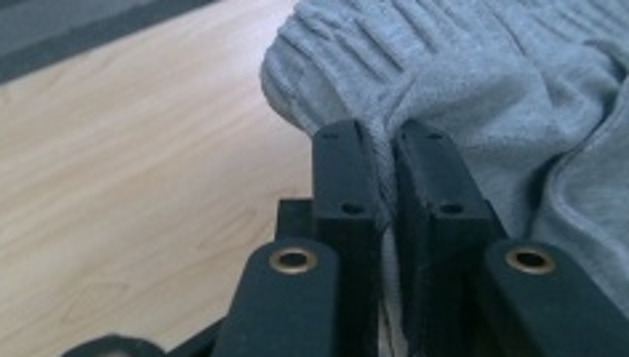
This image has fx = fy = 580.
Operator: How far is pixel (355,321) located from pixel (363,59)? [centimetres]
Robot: Roughly 6.1 centimetres in a straight line.
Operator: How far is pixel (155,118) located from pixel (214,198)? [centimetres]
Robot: Roughly 7.6 centimetres in a straight line.
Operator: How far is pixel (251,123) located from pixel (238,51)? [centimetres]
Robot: Roughly 7.4 centimetres in a straight line.
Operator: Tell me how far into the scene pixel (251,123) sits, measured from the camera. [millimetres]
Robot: Around 353 millimetres.
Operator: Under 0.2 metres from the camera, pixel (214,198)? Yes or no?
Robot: No.
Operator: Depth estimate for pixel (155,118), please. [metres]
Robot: It's 0.356 metres away.
